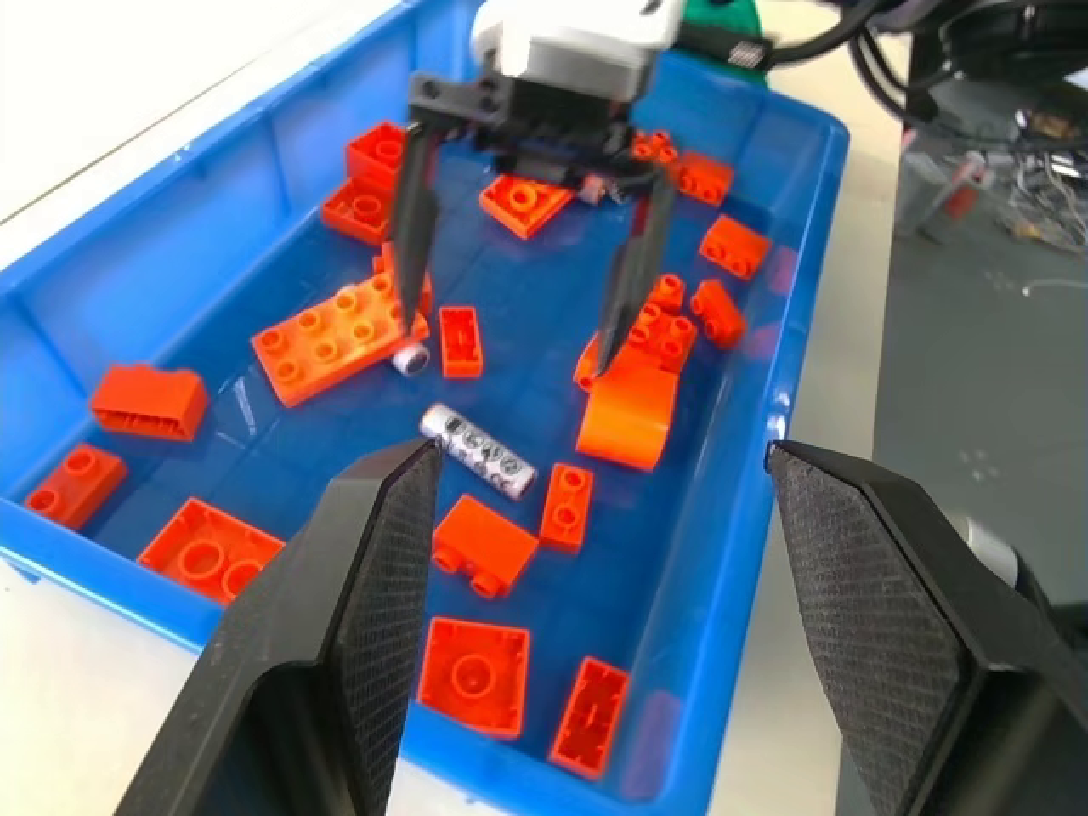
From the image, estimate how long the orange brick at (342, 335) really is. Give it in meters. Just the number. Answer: 0.053
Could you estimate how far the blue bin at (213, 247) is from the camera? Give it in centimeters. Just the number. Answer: 25.4
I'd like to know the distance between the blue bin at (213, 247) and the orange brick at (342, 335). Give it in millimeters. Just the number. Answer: 62
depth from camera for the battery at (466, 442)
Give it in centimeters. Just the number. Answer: 23.6
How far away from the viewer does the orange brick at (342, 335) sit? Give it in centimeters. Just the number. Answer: 24.8
